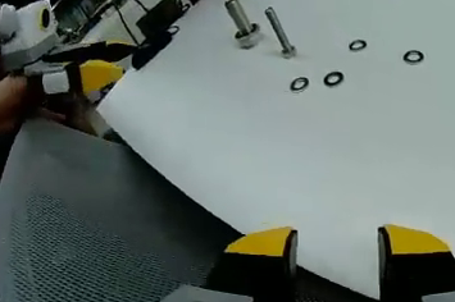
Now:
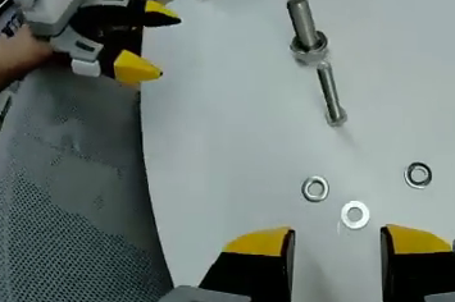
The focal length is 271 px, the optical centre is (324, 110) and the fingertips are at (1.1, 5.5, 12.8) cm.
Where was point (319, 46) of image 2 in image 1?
[255, 29]
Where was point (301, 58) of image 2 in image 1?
[245, 44]
